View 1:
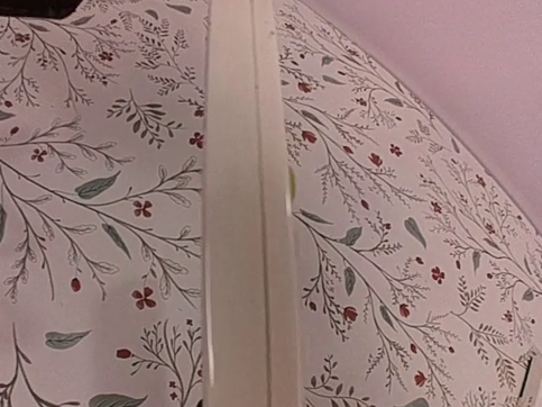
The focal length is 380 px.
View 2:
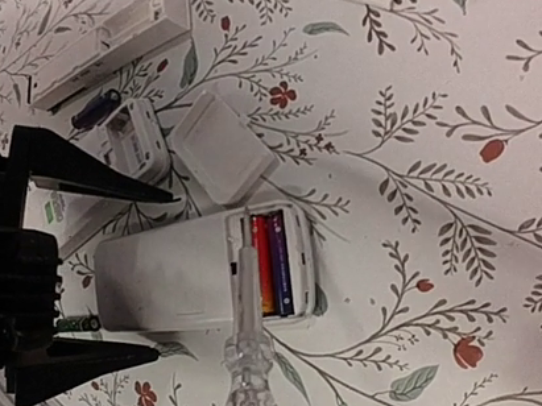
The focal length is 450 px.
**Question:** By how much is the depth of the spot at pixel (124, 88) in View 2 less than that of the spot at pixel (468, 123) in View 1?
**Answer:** 21.1 centimetres.

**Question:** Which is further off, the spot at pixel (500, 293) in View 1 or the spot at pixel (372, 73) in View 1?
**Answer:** The spot at pixel (372, 73) in View 1.

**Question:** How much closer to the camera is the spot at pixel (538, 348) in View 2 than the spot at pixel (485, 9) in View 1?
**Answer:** 25.5 centimetres.

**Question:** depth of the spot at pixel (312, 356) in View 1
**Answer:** 23.3 centimetres.

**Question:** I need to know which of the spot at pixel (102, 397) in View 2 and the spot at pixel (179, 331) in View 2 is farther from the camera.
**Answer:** The spot at pixel (102, 397) in View 2.

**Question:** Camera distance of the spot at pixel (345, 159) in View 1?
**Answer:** 35.1 centimetres.

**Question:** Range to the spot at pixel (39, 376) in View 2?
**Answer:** 17.3 centimetres.

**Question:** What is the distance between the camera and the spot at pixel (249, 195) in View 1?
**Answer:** 6.1 centimetres.

